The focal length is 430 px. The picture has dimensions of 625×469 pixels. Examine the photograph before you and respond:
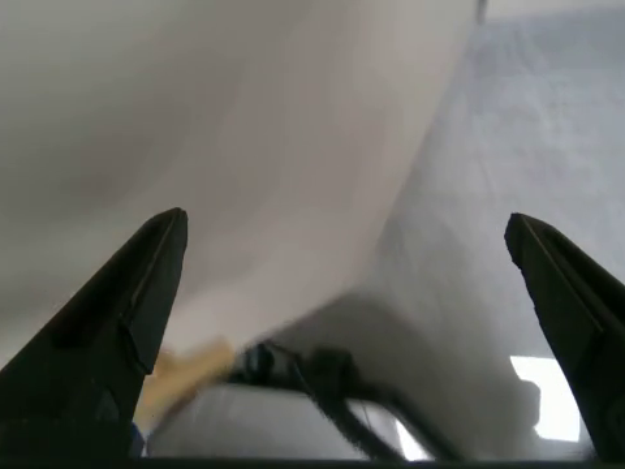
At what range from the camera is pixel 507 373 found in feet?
2.058

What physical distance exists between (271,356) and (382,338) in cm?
22.5

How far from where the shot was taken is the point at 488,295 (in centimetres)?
62.7

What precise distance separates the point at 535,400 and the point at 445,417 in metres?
0.135

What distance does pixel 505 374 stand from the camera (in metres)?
0.628

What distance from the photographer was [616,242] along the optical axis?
569 millimetres

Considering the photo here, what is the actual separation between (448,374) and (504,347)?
3.73 inches

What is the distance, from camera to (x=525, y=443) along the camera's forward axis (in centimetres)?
62.8

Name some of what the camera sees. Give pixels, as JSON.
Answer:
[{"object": "cabinet door", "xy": [164, 129]}]

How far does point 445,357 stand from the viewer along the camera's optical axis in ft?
2.150

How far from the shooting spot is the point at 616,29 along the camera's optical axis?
0.569 meters

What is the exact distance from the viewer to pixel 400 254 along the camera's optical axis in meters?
0.674

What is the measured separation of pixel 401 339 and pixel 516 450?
234 mm

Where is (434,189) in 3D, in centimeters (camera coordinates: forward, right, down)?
(66.0, 19.1, -7.1)

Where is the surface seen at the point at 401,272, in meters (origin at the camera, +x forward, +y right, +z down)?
(0.673, 0.142, 0.061)
